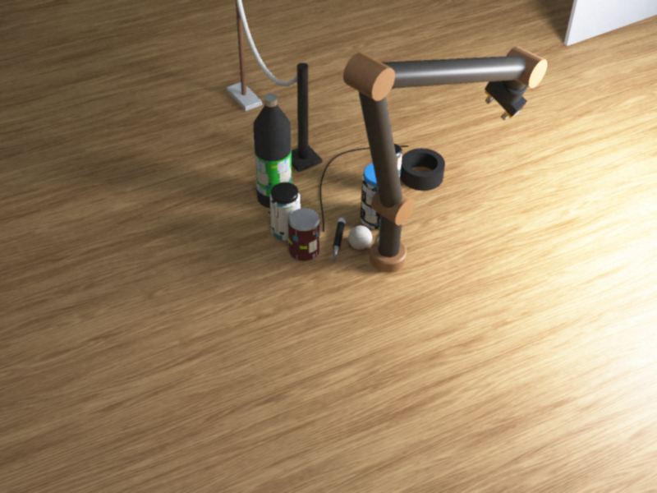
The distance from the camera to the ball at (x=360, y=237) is 2.2 m.
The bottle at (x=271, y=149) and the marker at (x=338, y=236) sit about 0.3 m from each other.
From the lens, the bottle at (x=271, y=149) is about 2.2 m away.
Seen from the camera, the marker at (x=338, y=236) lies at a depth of 2.2 m.
